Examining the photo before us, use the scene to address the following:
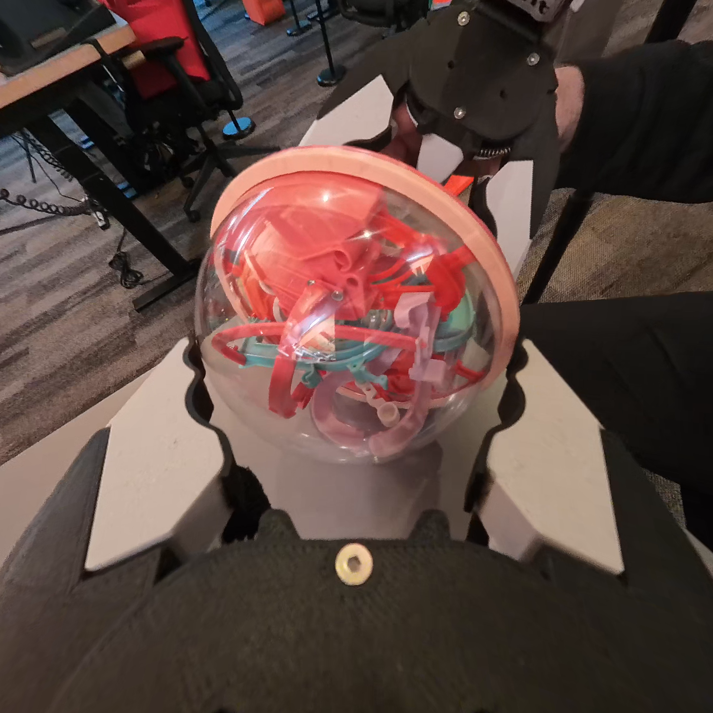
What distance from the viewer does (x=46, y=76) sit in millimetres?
793

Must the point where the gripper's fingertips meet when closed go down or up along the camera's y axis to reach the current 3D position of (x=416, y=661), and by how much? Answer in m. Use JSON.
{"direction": "down", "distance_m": 0.056}

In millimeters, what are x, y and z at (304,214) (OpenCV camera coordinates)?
(-19, -51, 107)

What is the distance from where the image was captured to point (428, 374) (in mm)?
115

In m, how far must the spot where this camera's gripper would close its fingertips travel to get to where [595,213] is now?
1.475

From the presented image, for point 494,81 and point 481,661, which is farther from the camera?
point 494,81

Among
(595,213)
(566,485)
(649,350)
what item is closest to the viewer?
(566,485)

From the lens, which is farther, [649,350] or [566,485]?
[649,350]

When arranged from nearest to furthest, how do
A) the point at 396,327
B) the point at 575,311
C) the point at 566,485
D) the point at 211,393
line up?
the point at 566,485, the point at 396,327, the point at 211,393, the point at 575,311

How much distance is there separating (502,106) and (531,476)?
0.603 feet

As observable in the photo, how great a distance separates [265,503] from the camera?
9.09 inches

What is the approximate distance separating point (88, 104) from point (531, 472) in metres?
3.006

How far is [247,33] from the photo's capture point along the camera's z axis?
121.55 inches

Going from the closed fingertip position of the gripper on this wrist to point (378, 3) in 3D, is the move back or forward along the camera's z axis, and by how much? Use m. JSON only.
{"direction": "forward", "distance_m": 1.396}

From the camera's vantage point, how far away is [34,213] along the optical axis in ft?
7.126

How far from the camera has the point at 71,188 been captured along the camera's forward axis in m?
2.207

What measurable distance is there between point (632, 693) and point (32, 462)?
439mm

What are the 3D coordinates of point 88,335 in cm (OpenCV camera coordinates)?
(-127.7, -10.2, 142.8)

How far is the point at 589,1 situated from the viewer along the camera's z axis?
1.372m

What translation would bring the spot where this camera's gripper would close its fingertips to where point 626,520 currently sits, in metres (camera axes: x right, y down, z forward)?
(0.053, 0.048, -0.093)

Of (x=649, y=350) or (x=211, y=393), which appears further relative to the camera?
(x=649, y=350)

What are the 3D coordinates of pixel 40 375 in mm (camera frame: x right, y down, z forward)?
(-1445, 86, 1367)

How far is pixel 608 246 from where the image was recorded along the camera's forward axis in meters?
1.079

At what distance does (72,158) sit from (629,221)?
194.5 cm

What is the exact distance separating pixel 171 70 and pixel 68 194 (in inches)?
68.92

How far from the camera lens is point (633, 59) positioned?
21.2 centimetres
